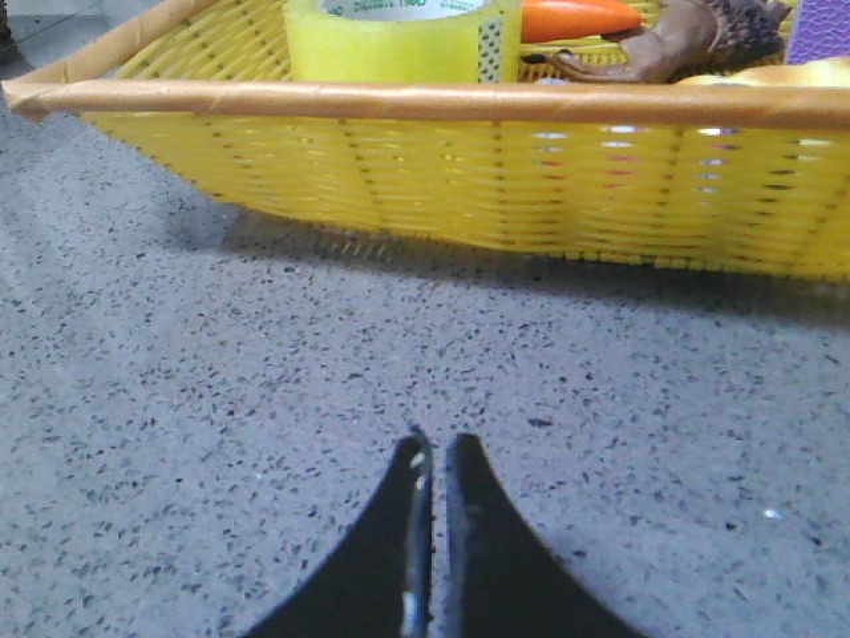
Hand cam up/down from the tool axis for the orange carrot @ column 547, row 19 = up
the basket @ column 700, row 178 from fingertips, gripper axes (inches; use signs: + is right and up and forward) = (3, 2, 3)
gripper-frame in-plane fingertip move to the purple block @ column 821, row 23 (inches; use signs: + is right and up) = (7, 3)
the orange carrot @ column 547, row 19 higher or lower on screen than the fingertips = higher
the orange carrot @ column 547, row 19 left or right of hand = right
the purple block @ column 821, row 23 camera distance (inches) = 12
